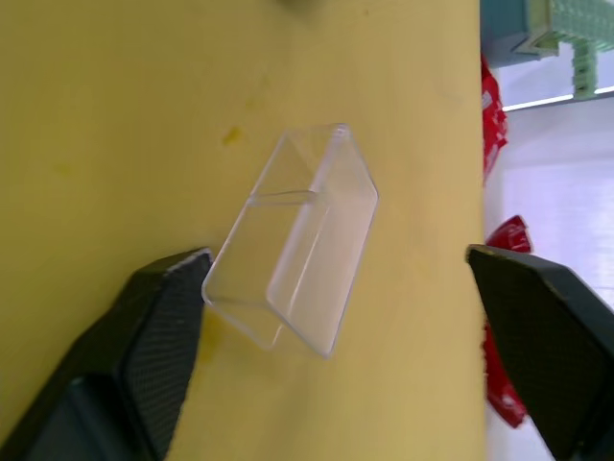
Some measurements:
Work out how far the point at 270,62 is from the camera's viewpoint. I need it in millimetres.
119 millimetres
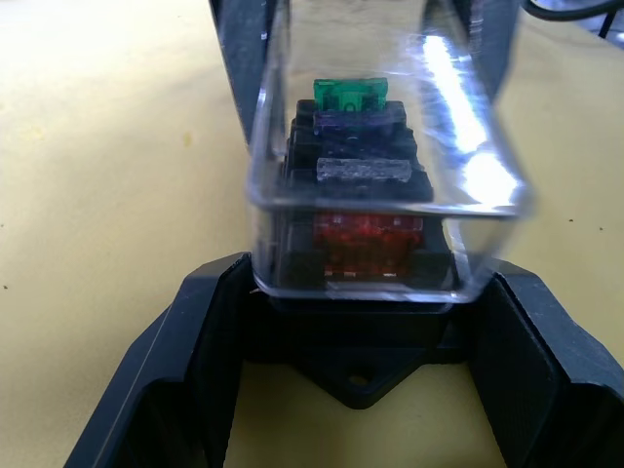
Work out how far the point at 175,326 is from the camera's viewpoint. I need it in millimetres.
64 millimetres
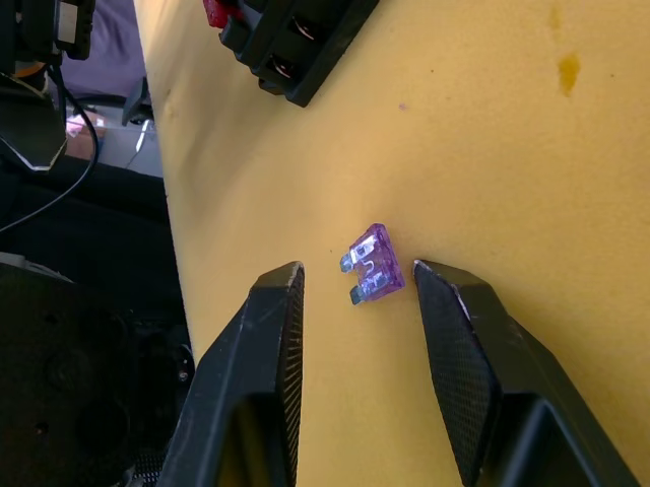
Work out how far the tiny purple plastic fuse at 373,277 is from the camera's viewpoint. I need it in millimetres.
104 millimetres
